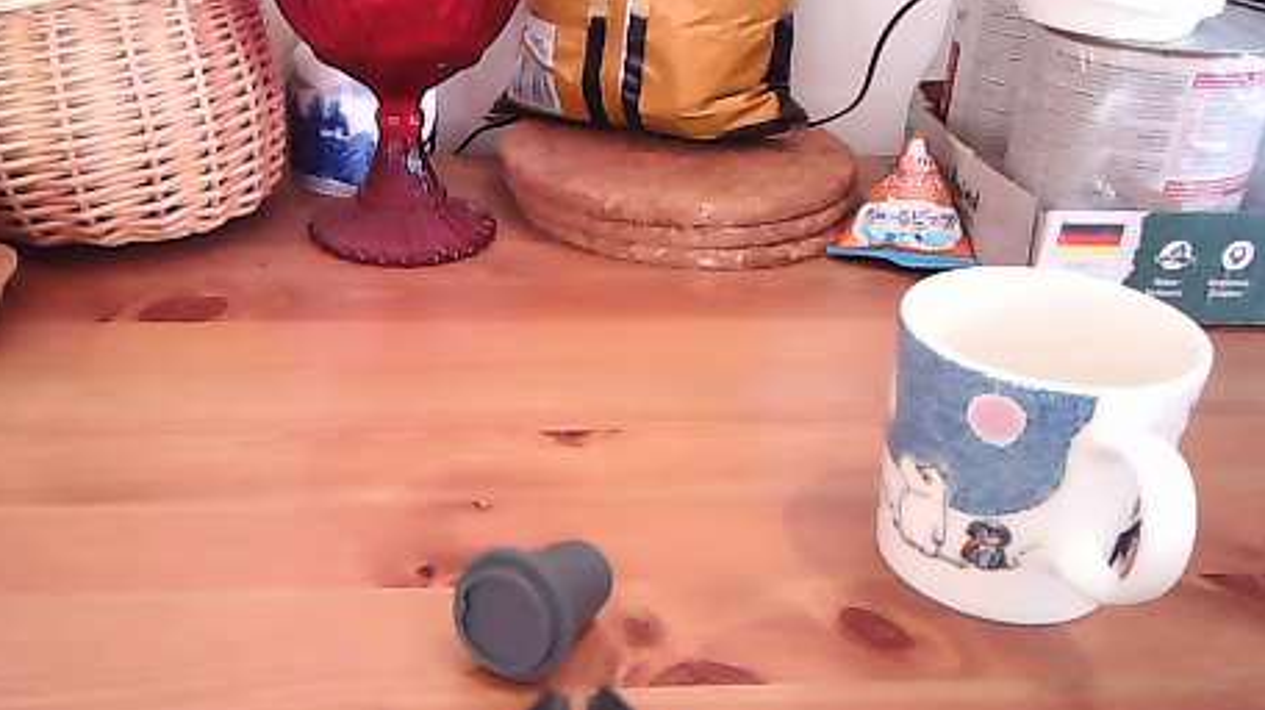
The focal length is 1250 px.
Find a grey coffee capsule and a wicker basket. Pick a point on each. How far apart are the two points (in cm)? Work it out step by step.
Grey coffee capsule: at (536, 608), depth ≈ 33.5 cm
Wicker basket: at (45, 98), depth ≈ 55.4 cm
Gap in the image plane ≈ 28.9 cm
Depth gap = 55.4 - 33.5 = 21.9 cm
Total distance = √(gap in the image plane² + depth gap²) = √(28.9² + 21.9²) = 36.3 cm
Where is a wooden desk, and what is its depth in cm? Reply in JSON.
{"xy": [45, 608], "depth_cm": 37.9}
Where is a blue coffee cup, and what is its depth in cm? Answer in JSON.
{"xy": [1030, 442], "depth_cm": 35.0}
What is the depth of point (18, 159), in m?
0.565
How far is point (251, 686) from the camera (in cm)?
35.2
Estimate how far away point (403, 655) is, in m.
0.363
